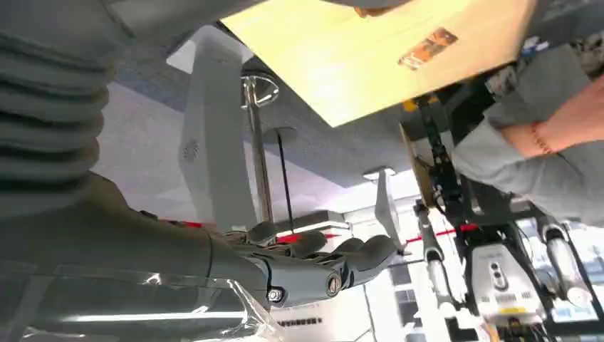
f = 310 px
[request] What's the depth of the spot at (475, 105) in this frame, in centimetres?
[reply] 84.4 cm.
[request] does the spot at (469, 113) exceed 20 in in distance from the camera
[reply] Yes.
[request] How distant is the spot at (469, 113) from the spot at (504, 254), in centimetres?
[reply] 103.7 cm.
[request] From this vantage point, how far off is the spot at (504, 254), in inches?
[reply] 60.6 in.
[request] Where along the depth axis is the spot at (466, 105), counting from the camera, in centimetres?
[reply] 85.1 cm.
